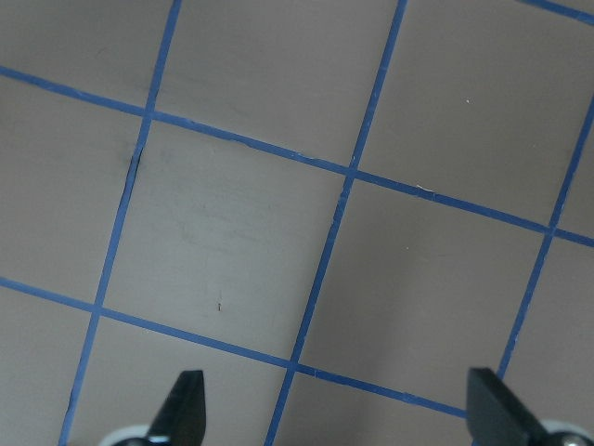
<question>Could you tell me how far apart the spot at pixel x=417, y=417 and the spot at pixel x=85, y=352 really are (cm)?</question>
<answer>40.4</answer>
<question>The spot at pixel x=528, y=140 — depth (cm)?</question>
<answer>49.1</answer>
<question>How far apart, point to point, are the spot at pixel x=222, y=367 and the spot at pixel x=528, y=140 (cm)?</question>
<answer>44.4</answer>
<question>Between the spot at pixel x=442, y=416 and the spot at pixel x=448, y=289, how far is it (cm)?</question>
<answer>15.6</answer>
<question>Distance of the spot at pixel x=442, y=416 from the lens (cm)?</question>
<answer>51.7</answer>
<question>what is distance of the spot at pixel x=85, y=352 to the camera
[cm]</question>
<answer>51.1</answer>
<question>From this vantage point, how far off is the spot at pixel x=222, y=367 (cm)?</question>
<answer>51.2</answer>
